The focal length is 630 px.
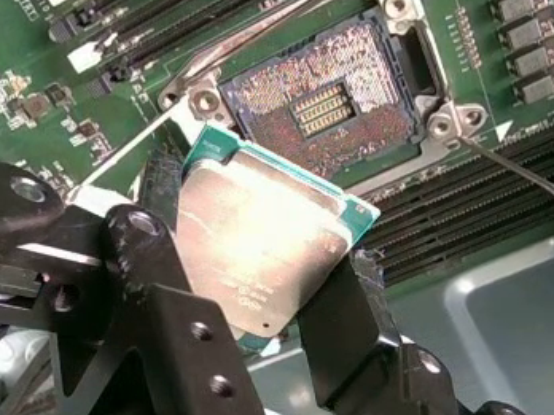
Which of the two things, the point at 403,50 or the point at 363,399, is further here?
the point at 403,50

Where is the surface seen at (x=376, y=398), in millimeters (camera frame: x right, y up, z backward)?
(18, -35, -114)

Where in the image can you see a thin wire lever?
(532, 175)

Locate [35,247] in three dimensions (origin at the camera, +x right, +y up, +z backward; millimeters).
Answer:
(-42, -7, -106)

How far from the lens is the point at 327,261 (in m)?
0.15

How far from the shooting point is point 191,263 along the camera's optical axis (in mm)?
145

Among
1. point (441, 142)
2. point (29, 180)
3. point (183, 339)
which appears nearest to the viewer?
point (183, 339)

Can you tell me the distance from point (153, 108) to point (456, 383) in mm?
146

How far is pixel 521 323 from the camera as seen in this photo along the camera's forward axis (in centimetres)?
24.1

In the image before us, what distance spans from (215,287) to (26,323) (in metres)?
0.05

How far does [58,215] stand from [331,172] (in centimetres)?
14.6

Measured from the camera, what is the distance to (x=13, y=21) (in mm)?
211

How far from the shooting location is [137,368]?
0.293ft

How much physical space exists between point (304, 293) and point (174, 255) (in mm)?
50

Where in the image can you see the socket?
(327, 113)

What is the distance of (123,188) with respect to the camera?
0.793ft

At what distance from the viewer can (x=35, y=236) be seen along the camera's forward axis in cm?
10.5

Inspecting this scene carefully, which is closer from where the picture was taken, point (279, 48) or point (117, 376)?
point (117, 376)

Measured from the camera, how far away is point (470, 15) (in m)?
0.22

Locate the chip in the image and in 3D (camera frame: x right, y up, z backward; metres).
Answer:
(261, 248), at (-0.004, -0.010, -0.148)
